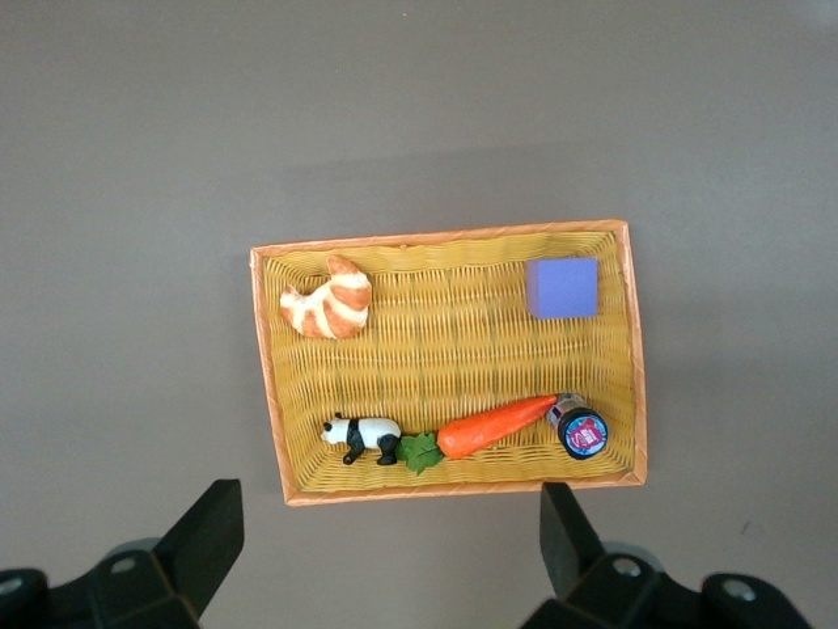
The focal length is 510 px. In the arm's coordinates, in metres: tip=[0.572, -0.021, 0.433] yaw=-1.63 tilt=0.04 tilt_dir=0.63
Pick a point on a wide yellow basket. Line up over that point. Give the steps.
Wide yellow basket: pixel (449, 347)
Spot straight below the gripper: (425, 353)
Gap right in the image ≈ 0.029 m
Gap up in the image ≈ 0.007 m
Image right, in the arm's axes = (cos(yaw), sin(yaw)) = (cos(-1.63), sin(-1.63)) = (-0.059, -0.998)
Image up, in the arm's axes = (-sin(yaw), cos(yaw)) = (0.998, -0.059)
Move = gap right × image right + gap up × image up = 0.029 × (-0.059, -0.998) + 0.007 × (0.998, -0.059) = (0.005, -0.029) m
New position = tip + move = (0.572, -0.021) + (0.005, -0.029) = (0.577, -0.050) m
Length of the move = √(0.005² + (-0.029)²) = 0.029 m
Lined up before the move (within 0.02 m)? 0.029 ≥ 0.02, so no
